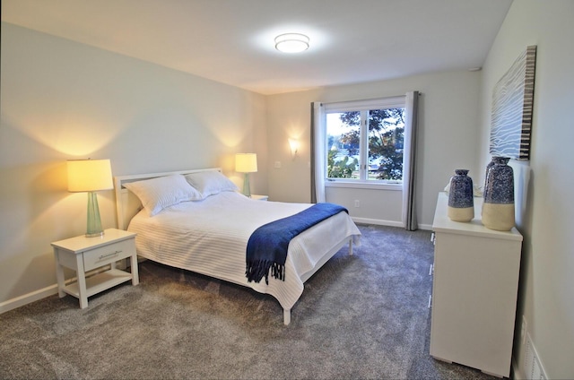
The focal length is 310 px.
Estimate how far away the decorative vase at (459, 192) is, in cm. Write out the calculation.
Edges: (460, 169), (460, 222)
Actual size: about 32.5 cm
Apparent size = 222 - 169 = 53 px
Depth = focal length * actual size / apparent size = 310 * 32.5 / 53 = 190.1 cm
